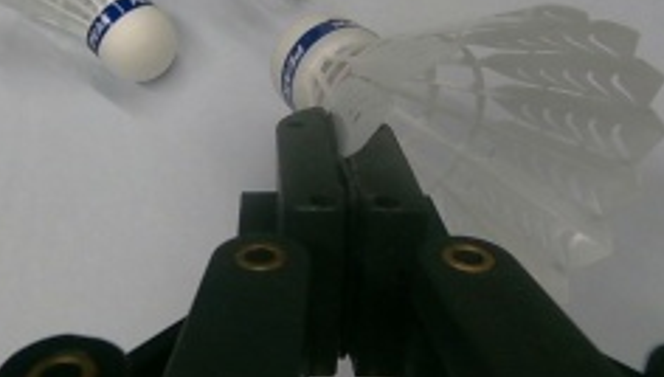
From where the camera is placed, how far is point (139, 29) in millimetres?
184

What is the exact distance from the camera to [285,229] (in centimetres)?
8.1

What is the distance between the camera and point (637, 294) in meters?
0.157

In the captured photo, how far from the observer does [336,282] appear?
0.274 feet

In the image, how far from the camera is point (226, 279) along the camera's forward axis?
0.069 metres

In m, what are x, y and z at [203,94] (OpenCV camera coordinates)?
(-0.043, -0.031, 0.199)

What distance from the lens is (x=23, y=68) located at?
0.703ft

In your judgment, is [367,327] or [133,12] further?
[133,12]

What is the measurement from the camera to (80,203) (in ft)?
0.620

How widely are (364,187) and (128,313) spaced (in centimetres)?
11.4

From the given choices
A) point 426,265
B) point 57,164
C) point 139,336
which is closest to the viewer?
point 426,265

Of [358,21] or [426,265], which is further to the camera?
[358,21]

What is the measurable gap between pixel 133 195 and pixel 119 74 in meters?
0.040

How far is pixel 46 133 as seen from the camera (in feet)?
0.661

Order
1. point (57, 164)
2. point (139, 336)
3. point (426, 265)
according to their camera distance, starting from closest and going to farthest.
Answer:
1. point (426, 265)
2. point (139, 336)
3. point (57, 164)

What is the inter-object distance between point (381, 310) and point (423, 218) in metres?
0.014

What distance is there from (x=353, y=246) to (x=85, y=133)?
5.72 inches

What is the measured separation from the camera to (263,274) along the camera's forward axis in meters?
0.071

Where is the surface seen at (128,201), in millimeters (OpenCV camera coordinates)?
(-64, 4, 187)

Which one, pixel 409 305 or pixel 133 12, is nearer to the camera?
pixel 409 305

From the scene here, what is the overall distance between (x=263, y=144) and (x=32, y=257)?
80mm

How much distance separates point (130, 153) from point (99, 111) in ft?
0.073

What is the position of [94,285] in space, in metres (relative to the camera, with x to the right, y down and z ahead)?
(-0.070, 0.029, 0.178)
